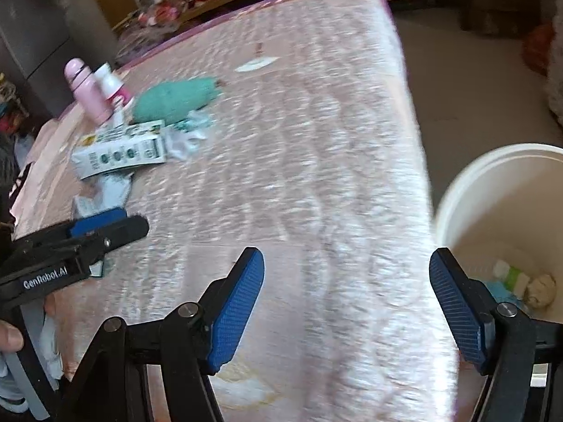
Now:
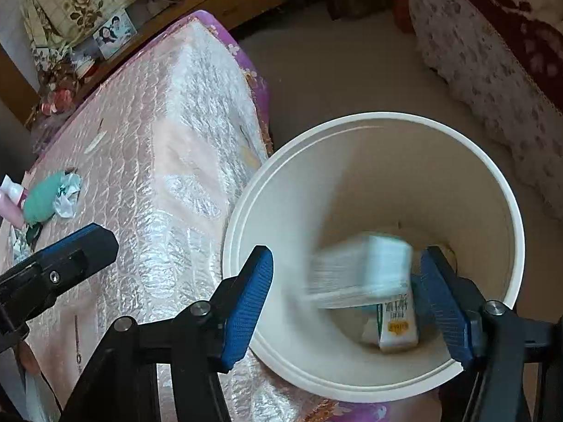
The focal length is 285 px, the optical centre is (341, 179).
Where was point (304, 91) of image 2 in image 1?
[429, 90]
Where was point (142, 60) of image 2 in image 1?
[305, 4]
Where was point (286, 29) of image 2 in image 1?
[414, 22]
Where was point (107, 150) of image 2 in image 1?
[291, 78]
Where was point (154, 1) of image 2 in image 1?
out of view
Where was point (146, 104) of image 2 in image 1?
[350, 50]
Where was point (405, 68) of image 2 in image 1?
[528, 103]
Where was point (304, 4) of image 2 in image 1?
[434, 4]
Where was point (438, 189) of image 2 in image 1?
out of view
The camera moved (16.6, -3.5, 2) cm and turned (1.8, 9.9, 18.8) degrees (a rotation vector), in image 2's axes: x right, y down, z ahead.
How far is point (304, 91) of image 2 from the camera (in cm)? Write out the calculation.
In image 1: (429, 90)
Lens distortion: too large to triangulate
Depth by eye ≈ 96.1 cm
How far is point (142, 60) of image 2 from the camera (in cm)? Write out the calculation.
In image 1: (305, 4)
Lens distortion: too large to triangulate
Depth by eye ≈ 47.5 cm
